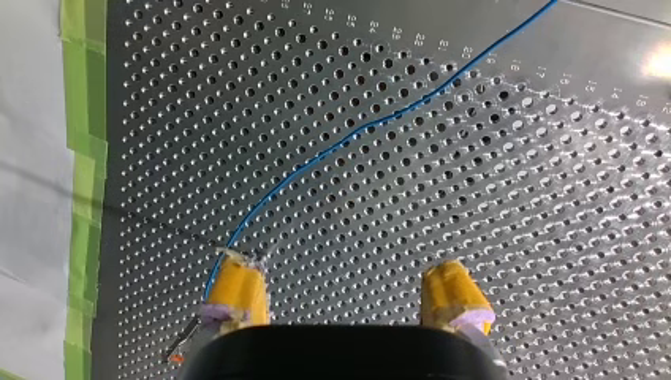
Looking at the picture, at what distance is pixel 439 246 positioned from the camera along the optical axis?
466mm

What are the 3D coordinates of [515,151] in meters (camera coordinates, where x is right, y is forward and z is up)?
(0.153, 0.412, 0.045)

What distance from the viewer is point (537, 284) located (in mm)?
456

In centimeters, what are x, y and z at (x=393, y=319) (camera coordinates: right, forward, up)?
(6.0, 51.5, -12.5)

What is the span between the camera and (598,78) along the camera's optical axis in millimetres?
374

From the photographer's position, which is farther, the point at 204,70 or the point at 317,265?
the point at 317,265

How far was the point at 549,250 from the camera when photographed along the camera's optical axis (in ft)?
1.44

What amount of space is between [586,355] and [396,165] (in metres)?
0.27

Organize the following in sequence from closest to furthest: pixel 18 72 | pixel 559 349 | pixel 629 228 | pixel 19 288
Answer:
pixel 629 228
pixel 559 349
pixel 18 72
pixel 19 288

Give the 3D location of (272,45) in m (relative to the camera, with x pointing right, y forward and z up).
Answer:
(-0.058, 0.429, 0.142)

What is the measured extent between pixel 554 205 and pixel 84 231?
0.52 m

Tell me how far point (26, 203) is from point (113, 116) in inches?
7.96

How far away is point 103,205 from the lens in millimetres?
554

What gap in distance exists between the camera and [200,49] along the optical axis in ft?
1.47

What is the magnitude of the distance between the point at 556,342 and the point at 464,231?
147 mm

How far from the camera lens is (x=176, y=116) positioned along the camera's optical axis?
18.98 inches

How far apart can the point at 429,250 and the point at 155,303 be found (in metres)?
0.35

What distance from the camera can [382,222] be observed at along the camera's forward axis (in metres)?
0.47

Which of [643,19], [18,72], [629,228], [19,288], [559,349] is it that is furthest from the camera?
[19,288]

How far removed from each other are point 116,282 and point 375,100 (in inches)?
15.91

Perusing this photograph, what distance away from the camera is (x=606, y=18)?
0.36m

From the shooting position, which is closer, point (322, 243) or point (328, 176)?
point (328, 176)

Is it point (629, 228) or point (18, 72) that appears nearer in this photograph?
point (629, 228)
